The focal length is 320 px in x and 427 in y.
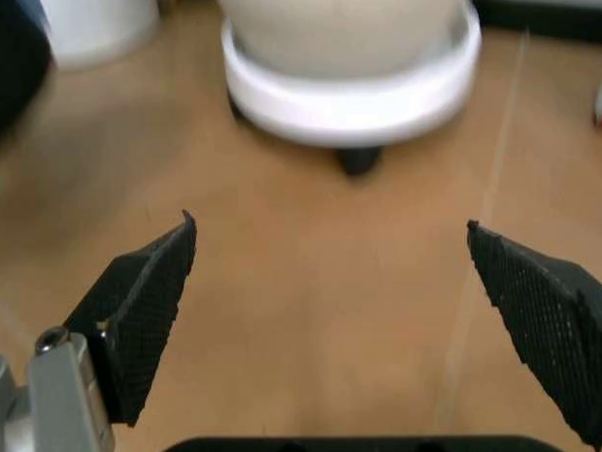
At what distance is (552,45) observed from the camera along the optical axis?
24.62 inches

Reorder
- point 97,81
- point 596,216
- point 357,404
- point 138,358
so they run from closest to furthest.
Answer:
point 138,358 → point 357,404 → point 596,216 → point 97,81

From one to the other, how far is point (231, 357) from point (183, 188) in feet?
0.754

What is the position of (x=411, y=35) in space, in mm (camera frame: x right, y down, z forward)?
(130, -168, 369)

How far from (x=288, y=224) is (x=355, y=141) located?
12.1 centimetres

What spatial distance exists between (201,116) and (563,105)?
609 millimetres

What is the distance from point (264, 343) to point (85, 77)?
692 millimetres

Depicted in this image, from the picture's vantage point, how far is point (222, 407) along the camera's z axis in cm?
28.0

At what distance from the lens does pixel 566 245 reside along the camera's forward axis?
0.353m

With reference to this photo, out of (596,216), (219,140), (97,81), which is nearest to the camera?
(596,216)

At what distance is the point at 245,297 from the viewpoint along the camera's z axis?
1.128ft

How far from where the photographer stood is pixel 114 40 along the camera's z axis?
30.89 inches

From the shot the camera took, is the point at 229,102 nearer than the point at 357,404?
No

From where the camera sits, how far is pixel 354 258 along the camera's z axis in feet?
1.191

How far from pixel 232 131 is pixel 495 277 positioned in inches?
18.95

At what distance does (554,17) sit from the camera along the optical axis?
2.066ft

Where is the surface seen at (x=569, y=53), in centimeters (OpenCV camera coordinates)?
(51.5, -24.7, 60.0)

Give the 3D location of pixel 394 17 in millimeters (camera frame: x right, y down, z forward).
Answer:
(104, -174, 347)

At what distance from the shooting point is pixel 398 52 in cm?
37.5

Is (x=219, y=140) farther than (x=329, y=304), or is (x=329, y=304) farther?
(x=219, y=140)

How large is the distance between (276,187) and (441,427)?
0.955ft

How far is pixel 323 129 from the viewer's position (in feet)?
1.326

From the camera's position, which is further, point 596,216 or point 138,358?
point 596,216
